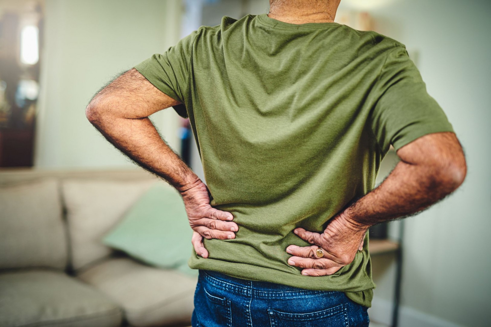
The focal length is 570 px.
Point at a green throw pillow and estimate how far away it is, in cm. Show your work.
Location: (155, 230)
Endpoints: (137, 201), (191, 274)
Span in pixels = sqrt((191 - 137)^2 + (274 - 201)^2) = 91 px
True span ≈ 41.0 cm
Depth = focal length * true span / span in pixels = 570 * 41.0 / 91 = 256.8 cm
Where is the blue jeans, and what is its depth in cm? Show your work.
Location: (270, 305)
Endpoints: (195, 297), (368, 313)
Span in pixels = sqrt((368 - 195)^2 + (313 - 297)^2) = 174 px
True span ≈ 36.4 cm
Depth = focal length * true span / span in pixels = 570 * 36.4 / 174 = 119.2 cm
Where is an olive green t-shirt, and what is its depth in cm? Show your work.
Location: (292, 134)
Endpoints: (289, 23), (297, 286)
Span in pixels = sqrt((297 - 289)^2 + (286 - 23)^2) = 263 px
True span ≈ 54.0 cm
Depth = focal length * true span / span in pixels = 570 * 54.0 / 263 = 117.0 cm
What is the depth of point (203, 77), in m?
1.228
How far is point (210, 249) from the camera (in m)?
1.275
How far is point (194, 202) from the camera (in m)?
1.366
